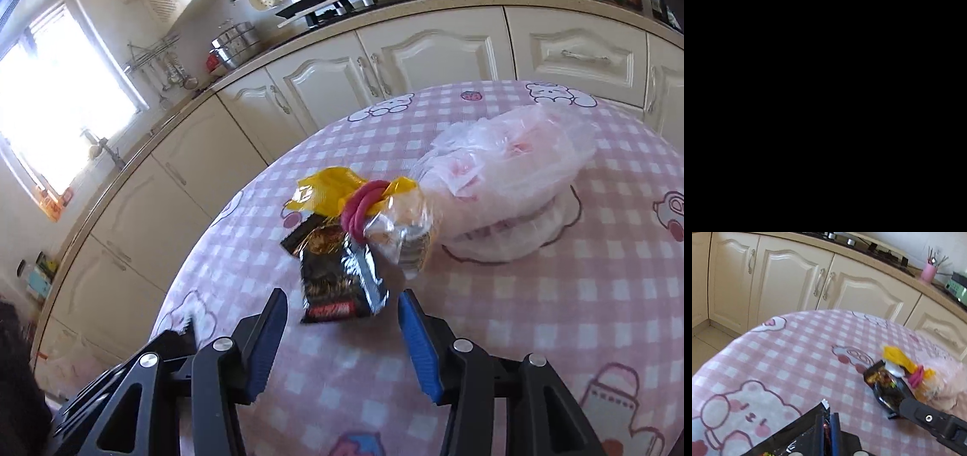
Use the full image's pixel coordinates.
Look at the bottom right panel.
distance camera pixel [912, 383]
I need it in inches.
7.8 inches.
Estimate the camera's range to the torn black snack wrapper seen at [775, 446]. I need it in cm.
11.3 centimeters, roughly.
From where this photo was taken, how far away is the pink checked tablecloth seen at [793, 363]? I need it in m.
Approximately 0.204 meters.
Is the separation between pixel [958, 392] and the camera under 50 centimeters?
Yep.
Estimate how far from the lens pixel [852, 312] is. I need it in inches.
I'd estimate 14.6 inches.
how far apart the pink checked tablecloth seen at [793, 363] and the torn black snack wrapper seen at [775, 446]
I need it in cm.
Best guess: 10.4 centimeters.
